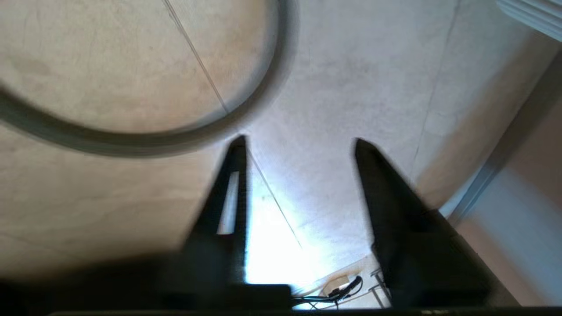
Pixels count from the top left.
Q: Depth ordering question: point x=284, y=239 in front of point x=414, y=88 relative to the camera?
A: No.
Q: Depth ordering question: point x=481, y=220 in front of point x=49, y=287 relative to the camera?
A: No.
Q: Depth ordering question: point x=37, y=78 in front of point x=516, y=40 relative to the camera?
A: Yes.
